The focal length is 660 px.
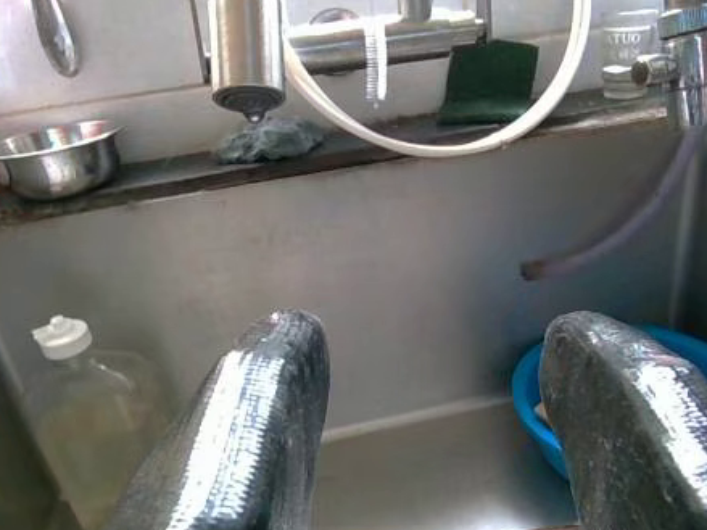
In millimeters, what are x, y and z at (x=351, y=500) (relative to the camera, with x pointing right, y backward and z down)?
(-1, -464, 173)

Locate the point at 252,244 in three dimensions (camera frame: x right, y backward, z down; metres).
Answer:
(-0.068, -0.441, -0.014)

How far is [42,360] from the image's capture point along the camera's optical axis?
417mm

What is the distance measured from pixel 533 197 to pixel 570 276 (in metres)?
0.08

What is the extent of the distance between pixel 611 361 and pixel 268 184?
370mm

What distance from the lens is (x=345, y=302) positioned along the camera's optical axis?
0.47m

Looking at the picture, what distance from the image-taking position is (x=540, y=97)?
0.47m

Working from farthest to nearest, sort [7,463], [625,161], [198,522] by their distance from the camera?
[625,161]
[7,463]
[198,522]

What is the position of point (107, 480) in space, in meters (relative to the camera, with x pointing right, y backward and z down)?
(-0.163, -0.428, 0.144)

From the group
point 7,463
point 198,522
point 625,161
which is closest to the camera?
point 198,522

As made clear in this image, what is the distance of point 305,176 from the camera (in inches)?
16.91

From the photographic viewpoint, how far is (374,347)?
491 mm

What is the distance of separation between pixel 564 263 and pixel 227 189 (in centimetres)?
25.9

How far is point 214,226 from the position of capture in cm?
43.2

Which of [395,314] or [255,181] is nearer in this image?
[255,181]

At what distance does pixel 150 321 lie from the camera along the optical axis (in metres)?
0.45

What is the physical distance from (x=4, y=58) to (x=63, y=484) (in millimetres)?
286

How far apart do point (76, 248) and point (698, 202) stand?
0.44 metres

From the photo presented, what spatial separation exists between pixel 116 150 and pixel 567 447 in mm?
400

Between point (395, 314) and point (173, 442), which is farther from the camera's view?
point (395, 314)

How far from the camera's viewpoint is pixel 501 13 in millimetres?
461

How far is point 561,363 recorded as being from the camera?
9.1 cm

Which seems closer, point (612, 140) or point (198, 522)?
point (198, 522)
